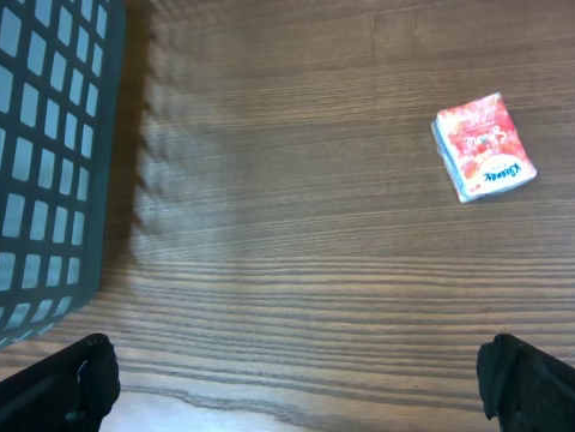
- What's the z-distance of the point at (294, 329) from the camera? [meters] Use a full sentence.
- The point at (294, 329) lies at roughly 0.326 m from the camera.
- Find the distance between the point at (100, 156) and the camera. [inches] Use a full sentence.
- Along the camera's viewing axis, the point at (100, 156) is 13.8 in out.
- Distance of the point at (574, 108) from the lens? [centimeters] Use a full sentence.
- Looking through the camera, the point at (574, 108) is about 31.1 cm away.
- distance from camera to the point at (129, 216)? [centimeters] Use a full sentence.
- The depth of the point at (129, 216) is 36.8 cm.
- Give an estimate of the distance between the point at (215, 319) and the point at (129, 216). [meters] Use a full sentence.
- A straight line from the point at (215, 319) to the point at (129, 216) would be 0.126 m long.
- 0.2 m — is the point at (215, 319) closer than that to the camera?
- No.
